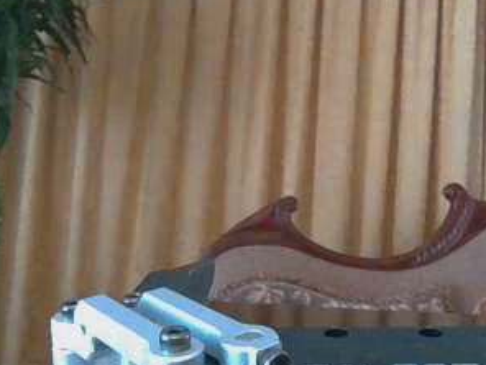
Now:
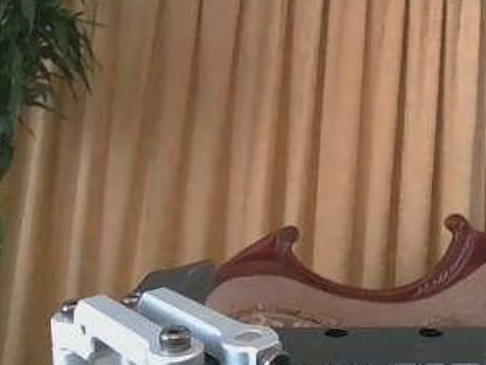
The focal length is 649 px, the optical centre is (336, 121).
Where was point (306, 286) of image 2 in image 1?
[305, 256]
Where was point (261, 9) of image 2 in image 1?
out of view
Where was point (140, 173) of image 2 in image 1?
[138, 146]
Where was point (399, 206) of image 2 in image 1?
[397, 176]
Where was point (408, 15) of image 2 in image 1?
out of view
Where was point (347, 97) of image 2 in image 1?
[344, 68]
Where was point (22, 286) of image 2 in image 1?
[22, 259]
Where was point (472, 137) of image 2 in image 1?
[468, 107]
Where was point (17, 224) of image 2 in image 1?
[15, 197]
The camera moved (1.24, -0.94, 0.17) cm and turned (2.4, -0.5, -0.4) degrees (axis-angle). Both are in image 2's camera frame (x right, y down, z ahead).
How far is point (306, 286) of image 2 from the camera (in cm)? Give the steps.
Same point in image 1: (305, 256)
Lens distortion: small
Without the rotation = (305, 256) rotated by (-2.4, 0.5, 0.4) degrees = (309, 284)
Disparity in x = 309 - 306 = 3 px, too small to triangulate
Depth by eye ≈ 207.8 cm
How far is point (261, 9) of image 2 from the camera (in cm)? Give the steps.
Same point in image 1: out of view, so can't triangulate
Depth by eye ≈ 273.0 cm
